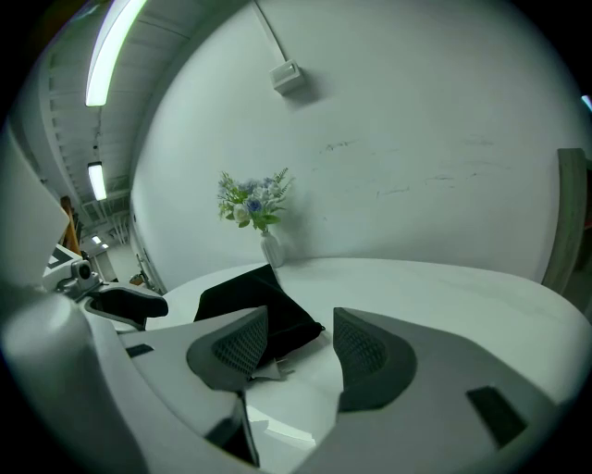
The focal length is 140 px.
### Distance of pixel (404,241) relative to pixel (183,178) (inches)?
41.7

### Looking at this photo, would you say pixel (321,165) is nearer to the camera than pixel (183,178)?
yes

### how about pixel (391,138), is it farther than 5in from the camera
yes

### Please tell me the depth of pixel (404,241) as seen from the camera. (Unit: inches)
13.7

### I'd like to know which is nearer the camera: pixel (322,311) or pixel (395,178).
pixel (322,311)

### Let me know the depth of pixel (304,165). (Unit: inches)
15.3

